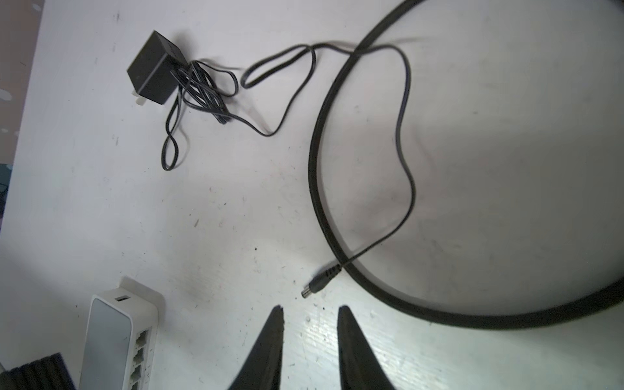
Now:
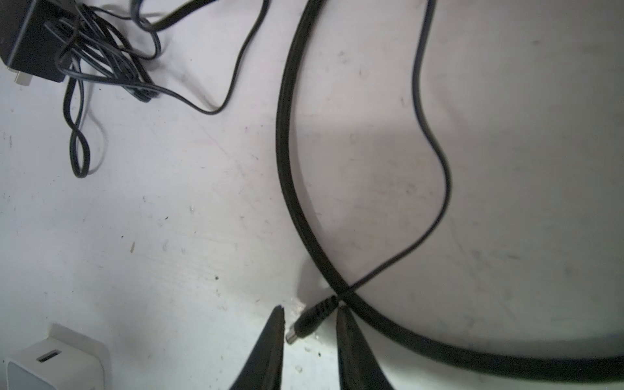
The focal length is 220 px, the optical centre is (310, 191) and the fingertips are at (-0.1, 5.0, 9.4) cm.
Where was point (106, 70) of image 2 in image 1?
[202, 101]
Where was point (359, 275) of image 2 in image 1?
[355, 251]
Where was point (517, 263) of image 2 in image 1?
[460, 251]
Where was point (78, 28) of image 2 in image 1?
[189, 75]
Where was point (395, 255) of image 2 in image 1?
[380, 238]
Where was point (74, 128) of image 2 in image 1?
[170, 135]
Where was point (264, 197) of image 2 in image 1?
[296, 194]
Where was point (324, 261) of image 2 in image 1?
[334, 241]
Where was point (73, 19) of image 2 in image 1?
[188, 70]
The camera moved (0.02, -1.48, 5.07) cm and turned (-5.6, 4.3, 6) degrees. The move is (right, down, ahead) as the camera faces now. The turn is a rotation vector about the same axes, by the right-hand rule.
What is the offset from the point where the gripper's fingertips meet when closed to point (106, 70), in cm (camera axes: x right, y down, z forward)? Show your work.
In image 1: (202, 101)
Lens distortion: small
Without the rotation = (202, 101) rotated by (5.6, -4.3, -6) degrees = (164, 84)
Parallax in x = 164 − 106 = 58 px
Pixels from centre = 164 − 310 = -146 px
Depth = (focal length × move right − pixels from centre × move ahead) ÷ parallax = (220 × 0.02 − (-146) × 5.07) ÷ 58 = (4.4 − (-740.22)) ÷ 58 = 744.62 ÷ 58 = 12.8 cm
Right of the camera ≈ -12.0 cm
Down from the camera ≈ -6.7 cm
Offset = (right, down, depth) − fingertips = (-12.0, -6.7, 12.8) − (-0.1, 5.0, 9.4) = (-11.9, -11.7, 3.4) cm
Between the fingers? no
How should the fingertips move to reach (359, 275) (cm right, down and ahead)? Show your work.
In image 1: (355, 251)
Lens distortion: small
Without the rotation = (355, 251) rotated by (5.6, -4.3, -6) degrees = (342, 224)
Parallax in y = 224 − 275 = -51 px
Pixels from centre = 224 − 191 = 33 px
Depth = (focal length × move down − pixels from centre × move ahead) ÷ parallax = (220 × (-1.48) − 33 × 5.07) ÷ (-51) = (-325.6 − 167.31) ÷ (-51) = -492.91 ÷ (-51) = 9.7 cm
Right of the camera ≈ 2.1 cm
Down from the camera ≈ 3.4 cm
Offset = (right, down, depth) − fingertips = (2.1, 3.4, 9.7) − (-0.1, 5.0, 9.4) = (2.2, -1.6, 0.3) cm
Between the fingers? maybe
